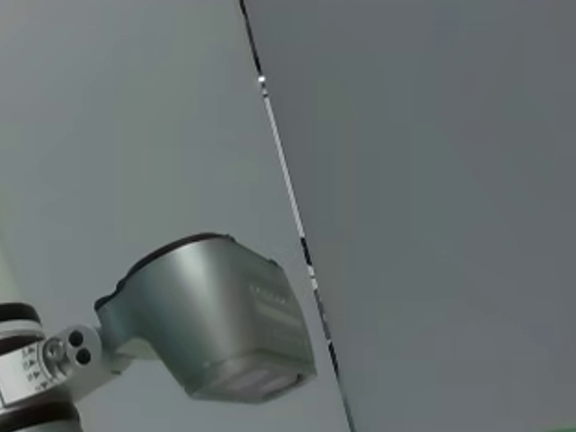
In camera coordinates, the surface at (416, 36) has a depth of 30.3 inches.
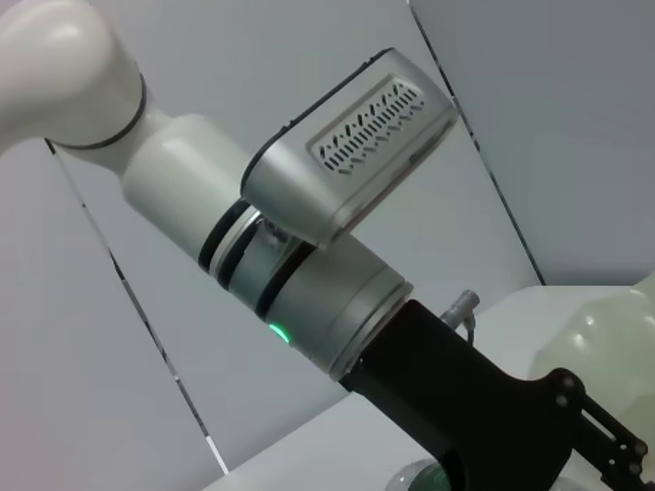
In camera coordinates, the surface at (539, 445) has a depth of 14.5 inches.
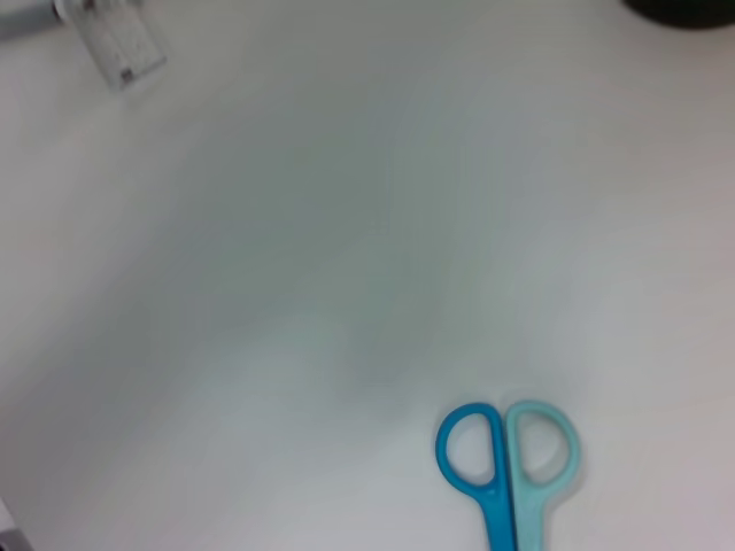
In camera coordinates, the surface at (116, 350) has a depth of 12.0 inches.
